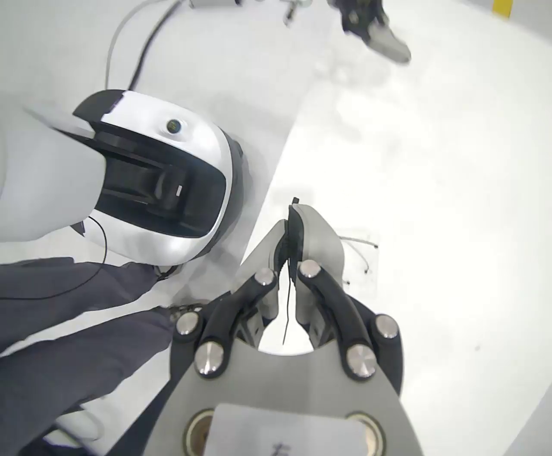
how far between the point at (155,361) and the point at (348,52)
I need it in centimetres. approximately 159.3 cm
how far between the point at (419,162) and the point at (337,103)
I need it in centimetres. approximately 15.4 cm
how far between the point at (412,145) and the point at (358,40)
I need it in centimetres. approximately 18.4 cm
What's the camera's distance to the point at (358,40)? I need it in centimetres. approximately 31.2 cm
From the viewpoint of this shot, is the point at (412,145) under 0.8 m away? yes
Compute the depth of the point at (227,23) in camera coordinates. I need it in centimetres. approximately 100.5 cm
